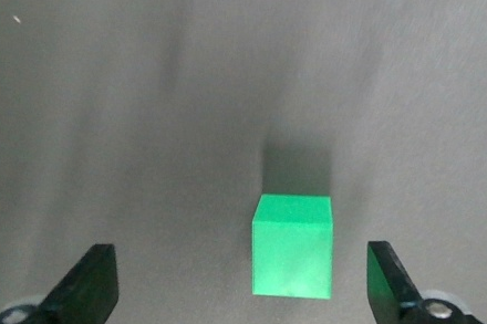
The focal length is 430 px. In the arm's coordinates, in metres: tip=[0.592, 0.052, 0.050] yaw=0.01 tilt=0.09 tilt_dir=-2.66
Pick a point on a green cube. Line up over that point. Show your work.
Green cube: pixel (293, 244)
Spot straight below the gripper: (250, 246)
Error right in the picture ≈ 0.019 m
Error up in the picture ≈ 0.001 m
Picture right, in the arm's axes = (cos(yaw), sin(yaw)) = (cos(0.01), sin(0.01)) = (1.000, 0.010)
Picture up, in the arm's axes = (-sin(yaw), cos(yaw)) = (-0.010, 1.000)
Move = error right * picture right + error up * picture up = 0.019 * (1.000, 0.010) + 0.001 * (-0.010, 1.000) = (0.019, 0.001) m
Target = tip + move = (0.592, 0.052) + (0.019, 0.001) = (0.611, 0.053) m
Length of the move = sqrt(0.019^2 + 0.001^2) = 0.019 m
Lined up to begin with (within 0.02 m)? 0.019 < 0.02, so yes
